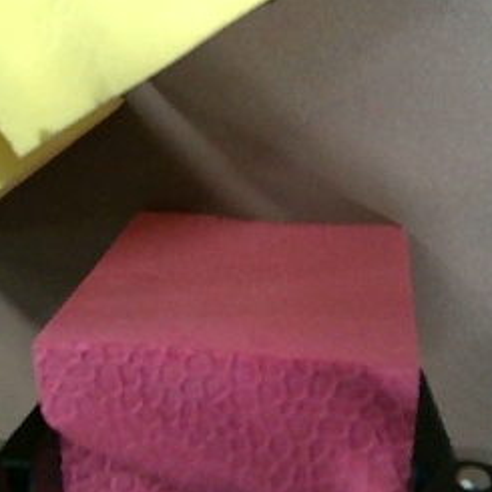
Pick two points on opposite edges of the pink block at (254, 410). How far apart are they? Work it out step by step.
Physical size ≈ 5.8 cm
Endpoints: (45, 410), (414, 410)
Size in the image = 414 − 45 = 369 px
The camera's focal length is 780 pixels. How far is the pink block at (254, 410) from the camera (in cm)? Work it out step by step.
Depth = focal length × physical size / size in the image = 780 × 5.8 / 369 = 12.3 cm
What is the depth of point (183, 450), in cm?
12.1
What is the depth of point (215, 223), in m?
0.17
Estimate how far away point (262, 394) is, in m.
0.12
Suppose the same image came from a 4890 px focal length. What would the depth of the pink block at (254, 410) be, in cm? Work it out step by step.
Depth = focal length × physical size / size in the image = 4890 × 5.8 / 369 = 76.9 cm
